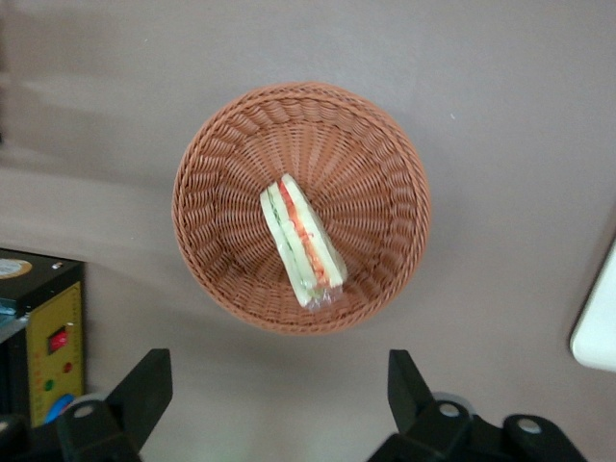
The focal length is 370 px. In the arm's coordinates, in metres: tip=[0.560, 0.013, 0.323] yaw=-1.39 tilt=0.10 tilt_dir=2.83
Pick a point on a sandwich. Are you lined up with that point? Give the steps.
Sandwich: at (315, 269)
Where the gripper would land: (308, 228)
Gap right in the picture: about 0.007 m
Gap up in the picture: about -0.036 m
Picture right, in the arm's axes = (cos(yaw), sin(yaw)) = (cos(-1.39), sin(-1.39)) = (0.180, -0.984)
Picture up, in the arm's axes = (-sin(yaw), cos(yaw)) = (0.984, 0.180)
Move = gap right * picture right + gap up * picture up = 0.007 * (0.180, -0.984) + (-0.036) * (0.984, 0.180) = (-0.034, -0.013) m
New position = tip + move = (0.560, 0.013) + (-0.034, -0.013) = (0.526, 0.000) m
Length of the move = sqrt((-0.034)^2 + (-0.013)^2) = 0.036 m
Lined up (within 0.02 m)? 0.036 >= 0.02, so no
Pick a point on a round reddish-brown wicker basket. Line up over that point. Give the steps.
Round reddish-brown wicker basket: at (349, 156)
Where the gripper would land: (308, 228)
Gap right in the picture: about 0.045 m
Gap up in the picture: about 0.070 m
Picture right, in the arm's axes = (cos(yaw), sin(yaw)) = (cos(-1.39), sin(-1.39)) = (0.180, -0.984)
Picture up, in the arm's axes = (-sin(yaw), cos(yaw)) = (0.984, 0.180)
Move = gap right * picture right + gap up * picture up = 0.045 * (0.180, -0.984) + 0.070 * (0.984, 0.180) = (0.077, -0.032) m
New position = tip + move = (0.560, 0.013) + (0.077, -0.032) = (0.637, -0.019) m
Length of the move = sqrt(0.077^2 + (-0.032)^2) = 0.083 m
Already lined up (within 0.02 m)? 0.083 >= 0.02, so no
